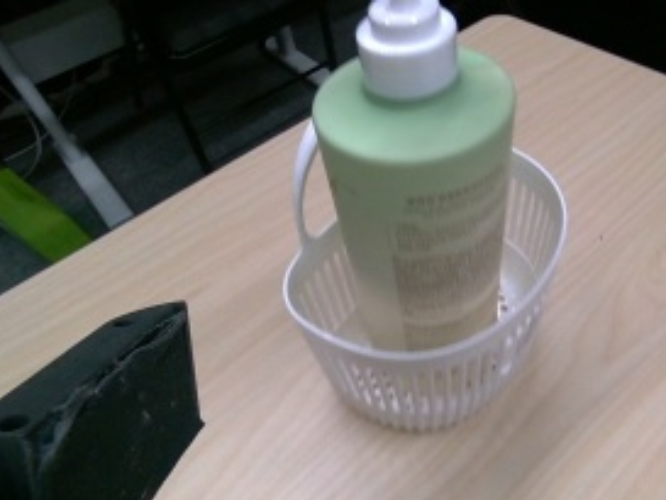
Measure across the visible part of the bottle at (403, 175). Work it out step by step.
True span ~ 7.1 cm
Edge pixels: (328, 175), (508, 175)
Apparent span = 508 - 328 = 180 px
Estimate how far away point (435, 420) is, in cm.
30.3
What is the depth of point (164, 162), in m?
1.522
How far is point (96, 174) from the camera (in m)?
1.450
